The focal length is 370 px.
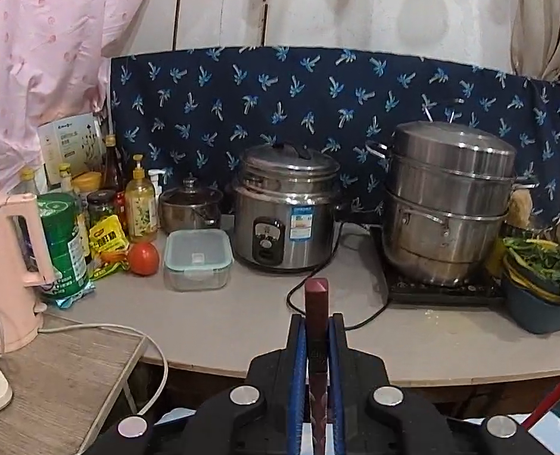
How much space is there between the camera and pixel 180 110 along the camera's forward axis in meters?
1.01

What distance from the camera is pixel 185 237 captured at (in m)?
0.85

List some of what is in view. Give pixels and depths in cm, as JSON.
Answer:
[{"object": "pink kettle", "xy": [3, 259], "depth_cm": 45.8}, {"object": "steel steamer pot", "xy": [453, 200], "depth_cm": 64.2}, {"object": "dark brown chopstick", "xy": [317, 379], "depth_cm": 11.8}, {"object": "rice cooker", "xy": [289, 209], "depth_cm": 76.8}, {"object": "grey counter", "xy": [257, 325], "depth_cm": 66.6}, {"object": "lidded box", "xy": [198, 259], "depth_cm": 75.2}]

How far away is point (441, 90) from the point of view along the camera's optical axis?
89.5 centimetres

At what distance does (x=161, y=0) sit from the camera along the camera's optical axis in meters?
0.97

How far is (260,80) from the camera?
0.95m

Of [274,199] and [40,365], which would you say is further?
[274,199]

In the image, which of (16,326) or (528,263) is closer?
(16,326)

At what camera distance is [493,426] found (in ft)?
0.18

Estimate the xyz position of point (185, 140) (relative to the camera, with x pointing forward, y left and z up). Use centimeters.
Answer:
(106.2, 28.8, 26.0)

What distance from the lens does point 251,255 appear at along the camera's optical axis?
2.692ft

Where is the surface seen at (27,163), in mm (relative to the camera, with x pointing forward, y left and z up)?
(734, 627, 154)

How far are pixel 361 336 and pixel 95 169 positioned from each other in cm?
87.8

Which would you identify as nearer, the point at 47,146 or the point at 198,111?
the point at 47,146

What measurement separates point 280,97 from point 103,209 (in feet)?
1.80

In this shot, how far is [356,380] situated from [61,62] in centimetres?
98.9

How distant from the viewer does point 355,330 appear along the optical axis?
2.165 feet

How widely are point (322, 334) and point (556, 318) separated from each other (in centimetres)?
74.3
